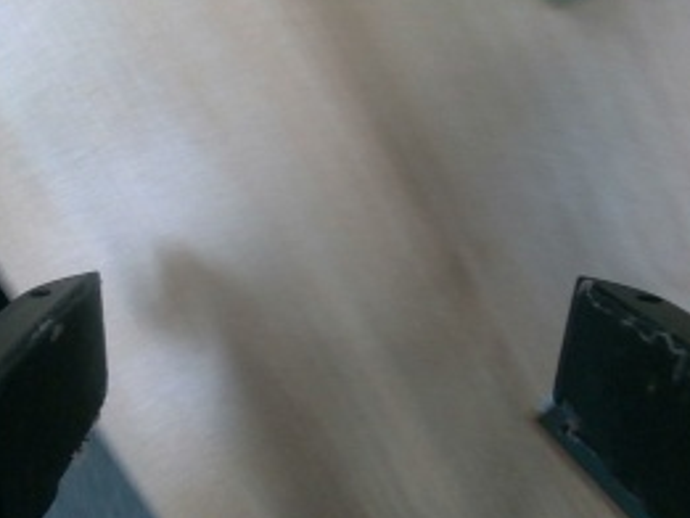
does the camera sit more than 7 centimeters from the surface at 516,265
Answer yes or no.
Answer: Yes
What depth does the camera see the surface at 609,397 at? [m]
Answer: 0.086 meters
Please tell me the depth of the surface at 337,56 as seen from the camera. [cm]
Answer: 12.0 centimeters
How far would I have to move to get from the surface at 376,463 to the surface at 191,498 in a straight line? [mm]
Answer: 43 millimeters
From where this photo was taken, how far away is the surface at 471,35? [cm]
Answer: 12.2 centimeters
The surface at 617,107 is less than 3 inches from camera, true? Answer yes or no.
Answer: No
